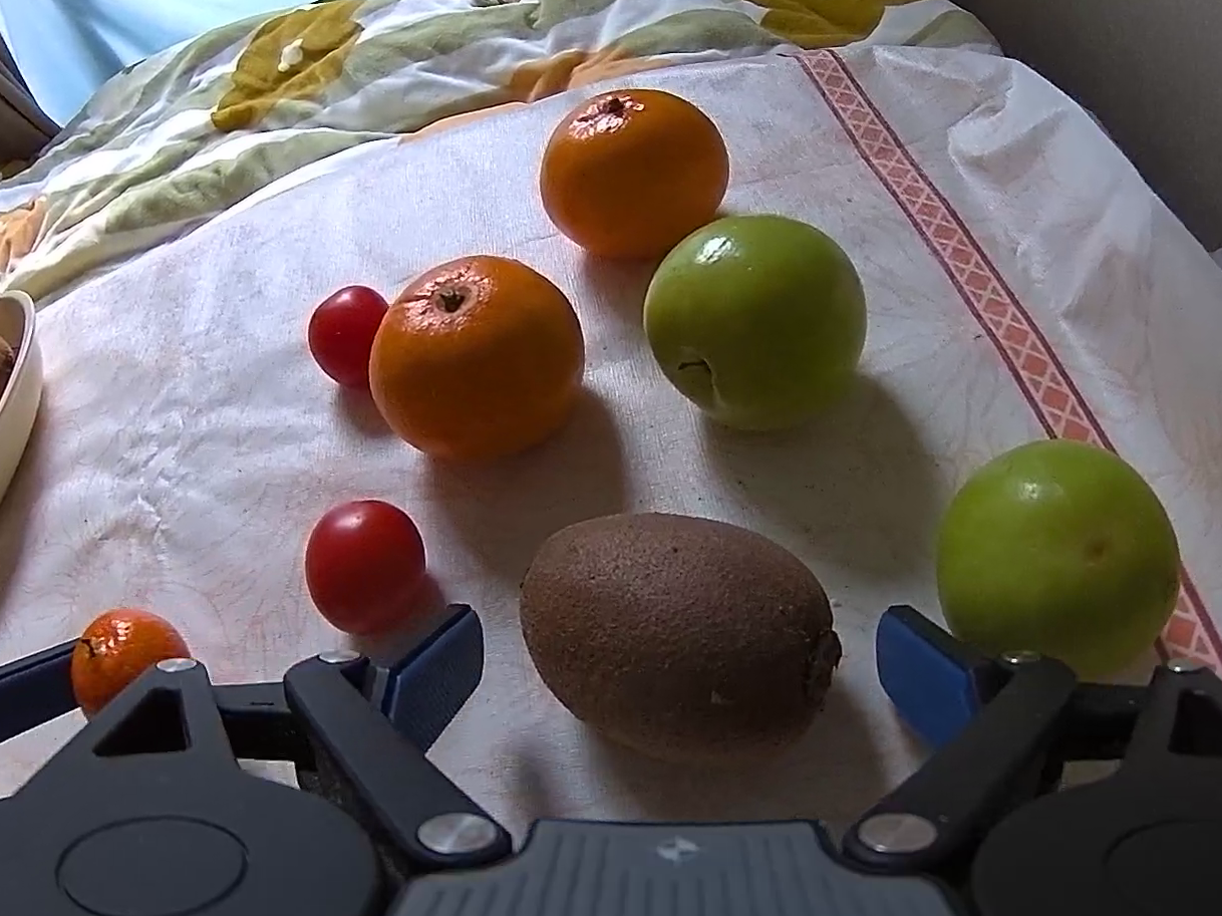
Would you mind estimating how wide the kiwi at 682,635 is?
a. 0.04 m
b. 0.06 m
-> b
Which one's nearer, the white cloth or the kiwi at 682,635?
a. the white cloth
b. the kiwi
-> b
